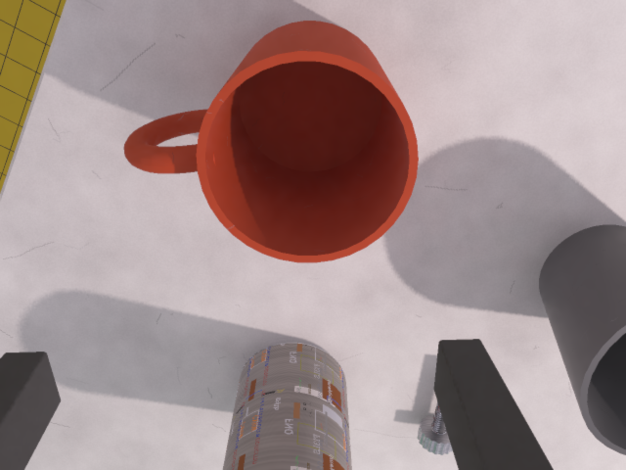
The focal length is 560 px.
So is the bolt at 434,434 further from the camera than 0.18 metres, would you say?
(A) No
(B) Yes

B

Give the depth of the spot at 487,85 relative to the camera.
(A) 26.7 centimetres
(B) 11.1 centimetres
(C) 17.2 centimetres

A

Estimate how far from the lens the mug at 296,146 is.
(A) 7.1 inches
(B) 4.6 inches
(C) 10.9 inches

C

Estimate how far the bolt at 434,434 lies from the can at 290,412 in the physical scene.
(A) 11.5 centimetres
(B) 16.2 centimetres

A

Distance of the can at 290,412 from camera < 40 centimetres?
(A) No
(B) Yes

B

